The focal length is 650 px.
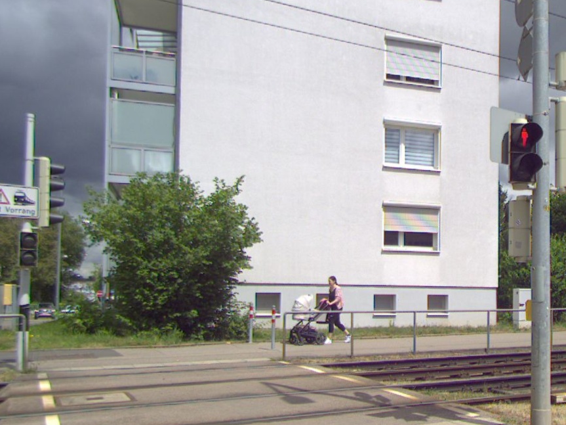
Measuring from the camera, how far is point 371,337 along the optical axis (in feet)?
52.4

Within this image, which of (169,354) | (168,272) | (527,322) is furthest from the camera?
(168,272)

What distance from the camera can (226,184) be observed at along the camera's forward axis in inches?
734

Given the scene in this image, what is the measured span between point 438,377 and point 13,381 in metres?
6.29

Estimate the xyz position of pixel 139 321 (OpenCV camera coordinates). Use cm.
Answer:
(-335, 254, 1628)

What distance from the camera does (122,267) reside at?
54.1 feet

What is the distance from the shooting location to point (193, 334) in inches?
631

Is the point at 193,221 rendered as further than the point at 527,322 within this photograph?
Yes

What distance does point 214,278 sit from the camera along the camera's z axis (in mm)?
16525

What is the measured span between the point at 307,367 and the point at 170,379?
2.23 metres

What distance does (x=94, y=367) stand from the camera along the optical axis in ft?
36.0

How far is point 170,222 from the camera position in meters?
17.4

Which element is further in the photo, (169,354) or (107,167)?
(107,167)

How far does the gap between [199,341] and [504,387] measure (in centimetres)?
802

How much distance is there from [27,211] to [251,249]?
887cm

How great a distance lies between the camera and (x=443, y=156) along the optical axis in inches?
834

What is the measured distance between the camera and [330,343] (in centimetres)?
1459

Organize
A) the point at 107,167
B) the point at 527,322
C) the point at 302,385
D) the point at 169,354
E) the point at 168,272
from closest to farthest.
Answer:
the point at 527,322 < the point at 302,385 < the point at 169,354 < the point at 168,272 < the point at 107,167

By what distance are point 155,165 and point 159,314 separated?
5.36m

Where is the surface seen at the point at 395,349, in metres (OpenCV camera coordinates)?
(2.37, 2.78, 13.43)

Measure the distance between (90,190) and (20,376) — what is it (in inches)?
341

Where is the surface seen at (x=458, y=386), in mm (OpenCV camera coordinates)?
(2576, 2468, 9130)

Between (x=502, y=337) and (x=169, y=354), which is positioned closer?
(x=169, y=354)
